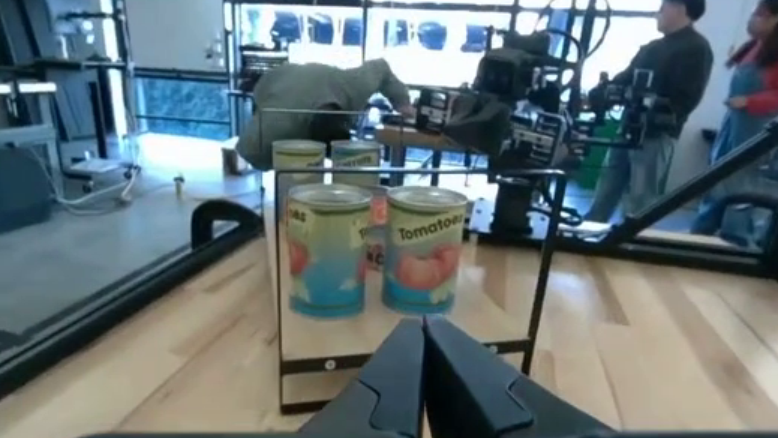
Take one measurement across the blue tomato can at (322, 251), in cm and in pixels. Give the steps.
Real size ≈ 6.1 cm
Edge pixels: (288, 251), (365, 251)
Size in pixels = 365 − 288 = 77 px
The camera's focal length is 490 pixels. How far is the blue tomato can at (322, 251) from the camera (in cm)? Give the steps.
Distance = focal length × real size ÷ size in pixels = 490 × 6.1 ÷ 77 = 38.8 cm
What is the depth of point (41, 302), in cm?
209.5
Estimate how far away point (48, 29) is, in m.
3.37
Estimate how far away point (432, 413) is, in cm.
9.1
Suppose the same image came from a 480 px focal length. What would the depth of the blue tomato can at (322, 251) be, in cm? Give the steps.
Distance = focal length × real size ÷ size in pixels = 480 × 6.1 ÷ 77 = 38.0 cm
